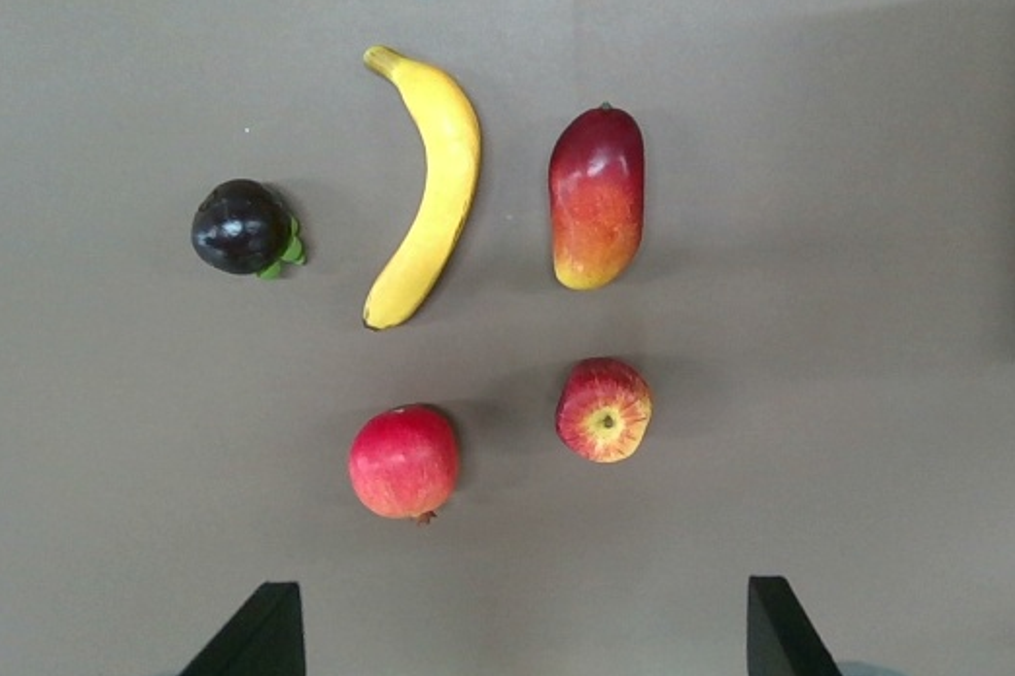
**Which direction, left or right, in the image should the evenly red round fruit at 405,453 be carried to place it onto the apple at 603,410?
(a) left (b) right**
b

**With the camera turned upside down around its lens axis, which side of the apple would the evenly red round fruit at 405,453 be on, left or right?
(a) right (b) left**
a

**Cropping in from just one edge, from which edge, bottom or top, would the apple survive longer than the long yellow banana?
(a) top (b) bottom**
a

